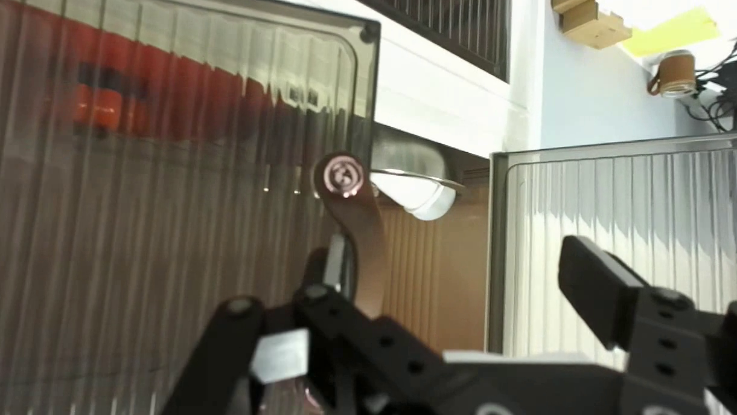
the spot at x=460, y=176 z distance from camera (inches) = 14.5
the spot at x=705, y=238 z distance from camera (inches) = 11.1
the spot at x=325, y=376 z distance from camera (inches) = 4.6
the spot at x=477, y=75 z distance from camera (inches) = 13.7
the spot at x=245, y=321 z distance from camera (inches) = 4.2
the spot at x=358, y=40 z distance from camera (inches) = 11.1
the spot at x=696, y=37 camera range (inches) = 46.3
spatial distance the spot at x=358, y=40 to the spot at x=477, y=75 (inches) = 4.5
